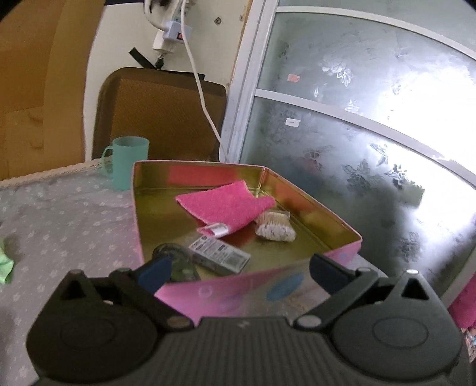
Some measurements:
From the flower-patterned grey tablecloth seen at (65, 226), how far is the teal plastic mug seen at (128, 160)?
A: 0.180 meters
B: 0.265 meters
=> A
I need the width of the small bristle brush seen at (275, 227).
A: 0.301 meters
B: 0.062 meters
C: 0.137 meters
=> B
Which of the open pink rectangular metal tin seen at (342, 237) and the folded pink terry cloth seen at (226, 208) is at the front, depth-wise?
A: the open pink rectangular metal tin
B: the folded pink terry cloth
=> A
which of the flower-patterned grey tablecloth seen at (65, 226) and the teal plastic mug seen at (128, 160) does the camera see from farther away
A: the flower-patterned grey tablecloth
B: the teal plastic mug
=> B
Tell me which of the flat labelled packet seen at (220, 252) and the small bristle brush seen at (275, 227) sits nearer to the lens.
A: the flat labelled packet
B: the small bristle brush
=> A
